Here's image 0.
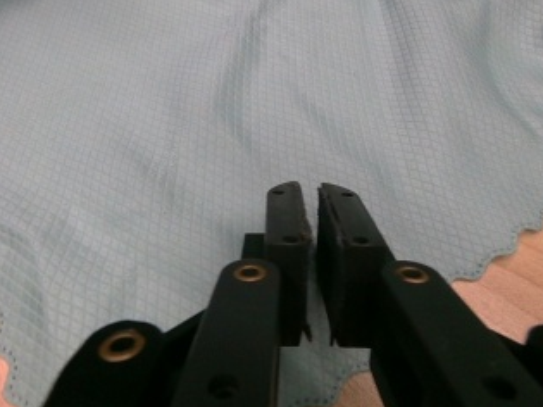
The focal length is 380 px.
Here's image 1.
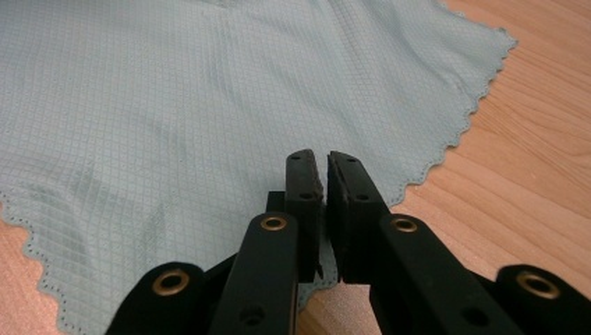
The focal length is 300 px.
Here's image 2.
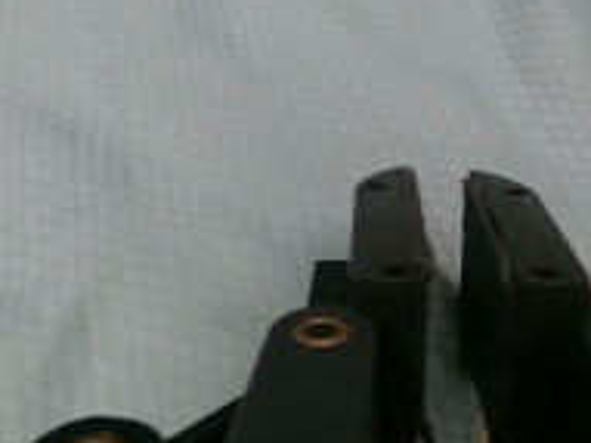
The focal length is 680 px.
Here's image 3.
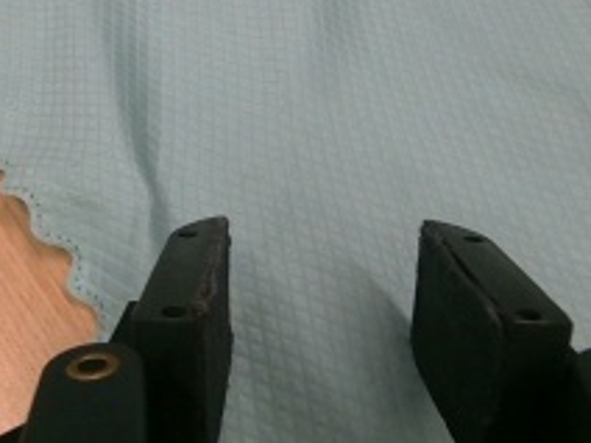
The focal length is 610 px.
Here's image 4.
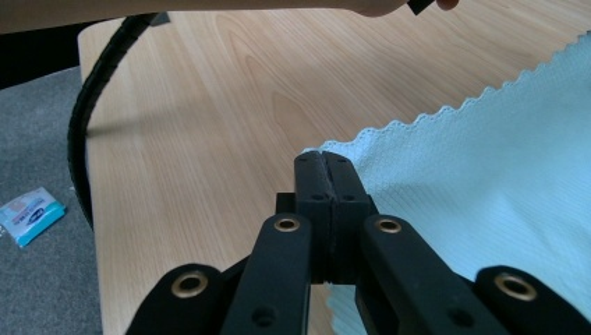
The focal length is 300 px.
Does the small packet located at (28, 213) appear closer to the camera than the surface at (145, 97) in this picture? No
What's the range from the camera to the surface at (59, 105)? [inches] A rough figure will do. Approximately 48 inches
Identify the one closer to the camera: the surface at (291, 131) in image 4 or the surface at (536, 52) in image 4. The surface at (291, 131) in image 4
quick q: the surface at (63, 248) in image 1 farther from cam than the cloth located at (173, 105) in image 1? No
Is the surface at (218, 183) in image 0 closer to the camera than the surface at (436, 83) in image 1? Yes
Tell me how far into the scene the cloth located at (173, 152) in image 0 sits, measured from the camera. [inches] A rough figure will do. Approximately 5 inches
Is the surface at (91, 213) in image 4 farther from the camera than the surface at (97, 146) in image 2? Yes
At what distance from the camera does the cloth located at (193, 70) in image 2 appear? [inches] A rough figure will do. Approximately 5 inches
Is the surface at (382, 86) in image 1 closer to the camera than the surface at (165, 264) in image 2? No
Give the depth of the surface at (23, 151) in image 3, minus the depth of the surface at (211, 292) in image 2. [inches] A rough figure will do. 1 inch
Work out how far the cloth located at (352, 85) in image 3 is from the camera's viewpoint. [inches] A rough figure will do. Approximately 6 inches
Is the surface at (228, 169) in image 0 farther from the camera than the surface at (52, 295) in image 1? Yes
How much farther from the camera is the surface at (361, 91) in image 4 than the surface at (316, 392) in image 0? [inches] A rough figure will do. 6 inches
